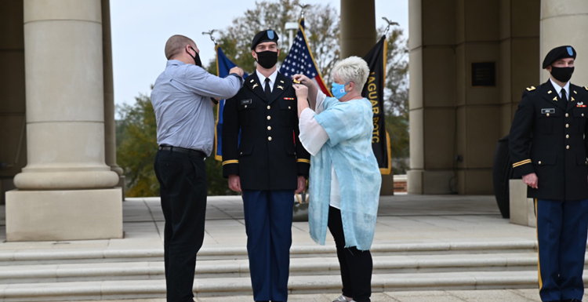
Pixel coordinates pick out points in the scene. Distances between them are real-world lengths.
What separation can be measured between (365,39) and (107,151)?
7.19 metres

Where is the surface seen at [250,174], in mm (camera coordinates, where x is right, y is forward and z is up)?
(-328, 4992, -177)

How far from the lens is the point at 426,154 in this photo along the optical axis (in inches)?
688

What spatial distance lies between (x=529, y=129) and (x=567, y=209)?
70cm

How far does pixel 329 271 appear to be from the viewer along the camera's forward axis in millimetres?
6770

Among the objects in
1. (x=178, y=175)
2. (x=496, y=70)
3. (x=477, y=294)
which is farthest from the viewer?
(x=496, y=70)

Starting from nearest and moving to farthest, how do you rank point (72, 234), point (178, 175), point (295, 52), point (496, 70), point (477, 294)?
point (178, 175), point (477, 294), point (72, 234), point (295, 52), point (496, 70)

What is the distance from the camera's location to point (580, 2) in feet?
28.6

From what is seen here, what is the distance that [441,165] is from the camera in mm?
17438

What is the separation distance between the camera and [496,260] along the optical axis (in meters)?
6.98

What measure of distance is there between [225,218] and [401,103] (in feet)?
93.3

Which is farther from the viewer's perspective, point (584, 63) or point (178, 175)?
point (584, 63)

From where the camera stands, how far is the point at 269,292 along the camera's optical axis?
498cm

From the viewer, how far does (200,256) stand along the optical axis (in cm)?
699

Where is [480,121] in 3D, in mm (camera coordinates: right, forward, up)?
(4756, 16844, 758)

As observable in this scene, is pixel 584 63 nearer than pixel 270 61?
No

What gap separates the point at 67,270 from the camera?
6586mm

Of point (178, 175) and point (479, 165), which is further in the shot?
point (479, 165)

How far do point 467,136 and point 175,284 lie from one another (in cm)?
1322

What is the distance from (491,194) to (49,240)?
11.9 metres

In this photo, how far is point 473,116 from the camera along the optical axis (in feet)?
55.4

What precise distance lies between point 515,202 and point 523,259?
8.75 feet

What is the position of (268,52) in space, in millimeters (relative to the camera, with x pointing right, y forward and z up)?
(-188, 4891, 730)
